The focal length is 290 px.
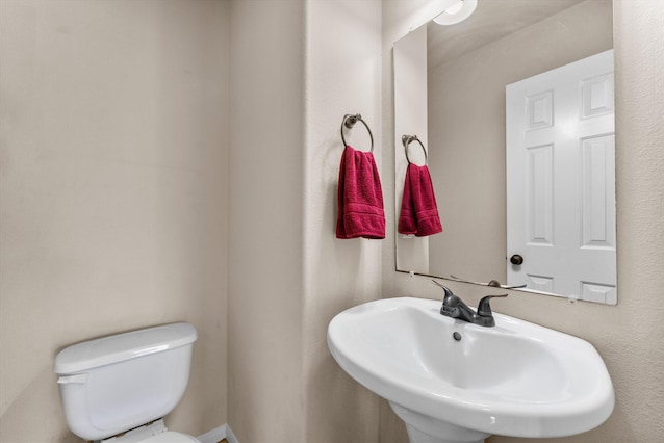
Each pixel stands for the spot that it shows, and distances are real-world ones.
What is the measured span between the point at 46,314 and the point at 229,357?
0.78m

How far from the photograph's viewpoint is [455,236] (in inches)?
39.4

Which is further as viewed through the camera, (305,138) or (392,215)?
(392,215)

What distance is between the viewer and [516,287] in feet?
2.79

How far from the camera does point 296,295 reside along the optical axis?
1024mm

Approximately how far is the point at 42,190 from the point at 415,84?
149 cm

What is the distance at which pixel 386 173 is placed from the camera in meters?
1.20

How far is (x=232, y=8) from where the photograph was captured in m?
1.53

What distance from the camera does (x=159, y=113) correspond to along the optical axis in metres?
1.36

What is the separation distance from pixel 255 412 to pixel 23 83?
62.4 inches

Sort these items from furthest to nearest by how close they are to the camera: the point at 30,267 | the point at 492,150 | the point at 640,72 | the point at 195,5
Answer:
the point at 195,5, the point at 30,267, the point at 492,150, the point at 640,72

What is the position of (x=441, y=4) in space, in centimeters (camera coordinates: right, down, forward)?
(39, -78, 104)

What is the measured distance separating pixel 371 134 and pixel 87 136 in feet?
3.79

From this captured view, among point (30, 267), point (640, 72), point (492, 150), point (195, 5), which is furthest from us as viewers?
point (195, 5)

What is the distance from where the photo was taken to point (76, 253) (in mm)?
1171

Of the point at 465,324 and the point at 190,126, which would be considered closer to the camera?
the point at 465,324

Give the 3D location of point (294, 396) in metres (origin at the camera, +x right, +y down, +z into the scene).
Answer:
(-0.13, 0.62, 1.02)

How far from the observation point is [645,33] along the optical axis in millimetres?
652

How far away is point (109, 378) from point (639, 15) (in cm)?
188

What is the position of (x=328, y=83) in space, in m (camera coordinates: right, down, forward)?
(-0.01, -0.50, 1.05)

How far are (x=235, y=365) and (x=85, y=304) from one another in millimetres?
702

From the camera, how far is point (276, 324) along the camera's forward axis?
1.14 metres

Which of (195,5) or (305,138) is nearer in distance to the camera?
(305,138)
